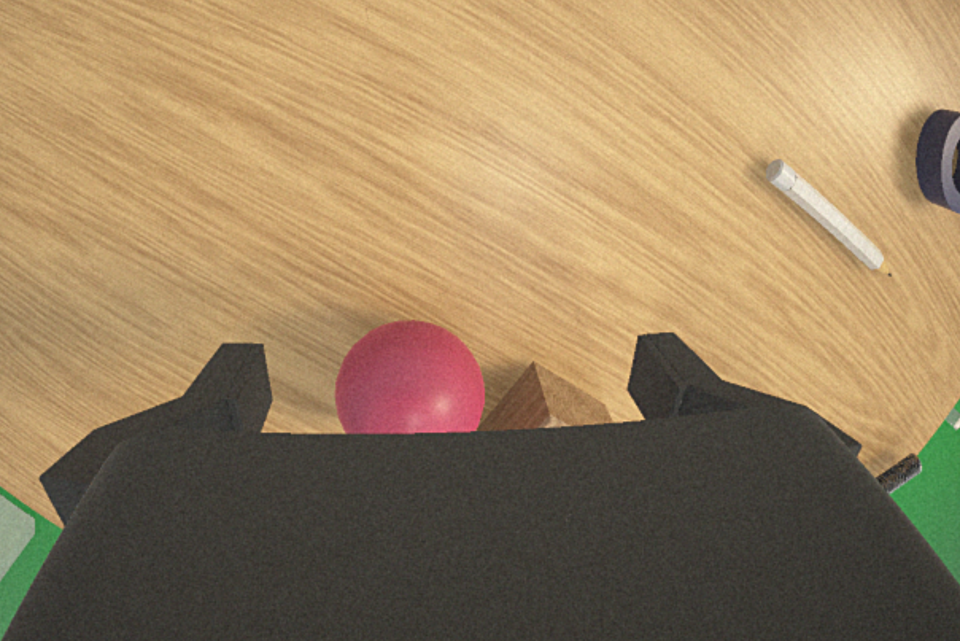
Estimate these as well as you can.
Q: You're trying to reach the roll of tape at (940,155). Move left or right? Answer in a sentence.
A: To center on the roll of tape, the arm must translate right.
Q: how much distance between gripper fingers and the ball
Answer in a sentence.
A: Measured from the fingertips, the ball is 5.0 cm away.
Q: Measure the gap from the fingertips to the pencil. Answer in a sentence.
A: The straight-line distance between the gripper tips and the pencil is 18.6 cm.
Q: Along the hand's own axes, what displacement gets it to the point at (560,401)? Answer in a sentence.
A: My fingers reach the point at (560,401) once I move 4.9 cm to the right, 5.2 cm down and 5.9 cm forward.
